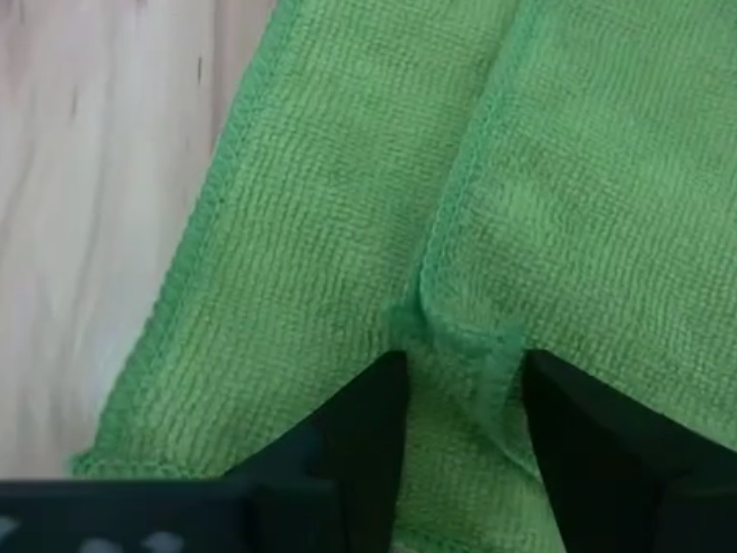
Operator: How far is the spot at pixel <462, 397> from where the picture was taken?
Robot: 102 mm
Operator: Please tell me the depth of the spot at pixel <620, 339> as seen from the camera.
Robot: 105 mm
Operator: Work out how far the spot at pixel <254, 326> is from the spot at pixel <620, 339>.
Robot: 75 mm
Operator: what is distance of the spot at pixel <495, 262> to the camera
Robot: 108 mm
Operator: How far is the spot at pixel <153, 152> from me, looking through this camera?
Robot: 113 mm
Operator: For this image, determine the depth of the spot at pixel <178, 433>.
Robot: 101 mm
